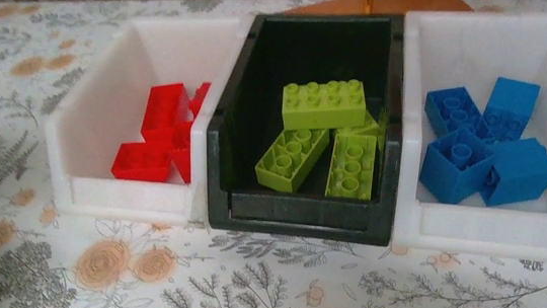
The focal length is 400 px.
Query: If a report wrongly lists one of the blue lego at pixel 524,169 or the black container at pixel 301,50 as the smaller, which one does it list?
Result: the black container
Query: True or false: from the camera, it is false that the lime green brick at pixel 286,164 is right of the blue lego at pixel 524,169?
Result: true
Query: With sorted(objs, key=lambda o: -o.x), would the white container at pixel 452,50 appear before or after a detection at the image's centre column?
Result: before
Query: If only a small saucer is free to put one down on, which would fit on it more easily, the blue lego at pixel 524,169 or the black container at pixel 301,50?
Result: the blue lego
